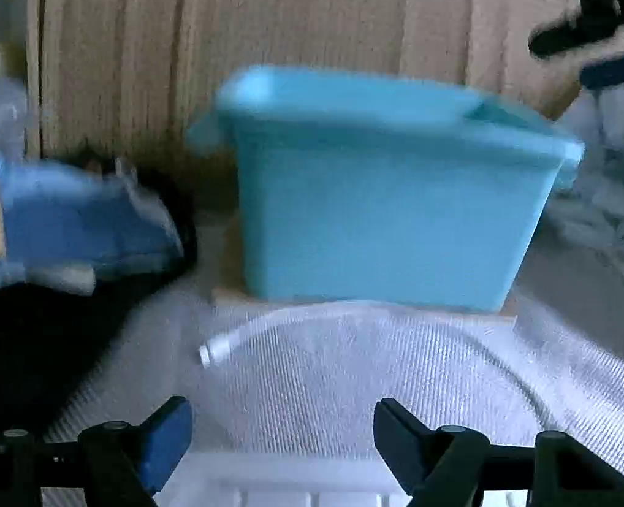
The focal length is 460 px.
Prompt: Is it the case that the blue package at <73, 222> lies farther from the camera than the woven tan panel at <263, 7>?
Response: nope

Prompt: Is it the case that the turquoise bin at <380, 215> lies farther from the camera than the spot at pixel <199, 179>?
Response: nope

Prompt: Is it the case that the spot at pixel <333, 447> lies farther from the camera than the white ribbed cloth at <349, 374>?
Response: nope

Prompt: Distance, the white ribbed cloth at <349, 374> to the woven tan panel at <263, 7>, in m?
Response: 0.409

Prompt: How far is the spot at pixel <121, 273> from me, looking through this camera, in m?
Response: 0.369

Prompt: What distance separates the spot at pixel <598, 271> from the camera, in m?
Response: 0.434

